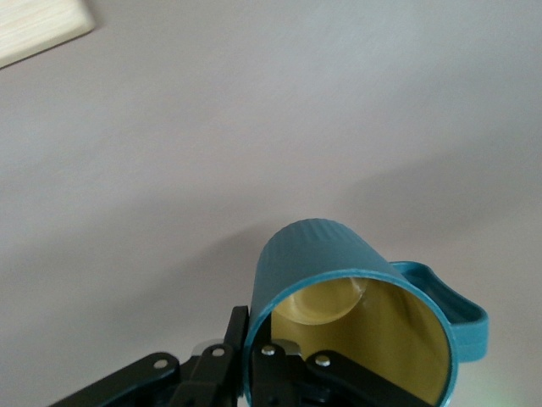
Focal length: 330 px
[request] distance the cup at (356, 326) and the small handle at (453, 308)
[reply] About 2.2 inches
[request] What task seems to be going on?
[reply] Picking up or moving a mug
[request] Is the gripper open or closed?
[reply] The gripper looks closed around the mug's rim.
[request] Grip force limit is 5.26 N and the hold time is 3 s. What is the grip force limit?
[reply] 5.26 N
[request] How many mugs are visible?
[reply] There is one mug visible.
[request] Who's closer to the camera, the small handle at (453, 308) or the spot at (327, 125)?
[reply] The small handle at (453, 308)
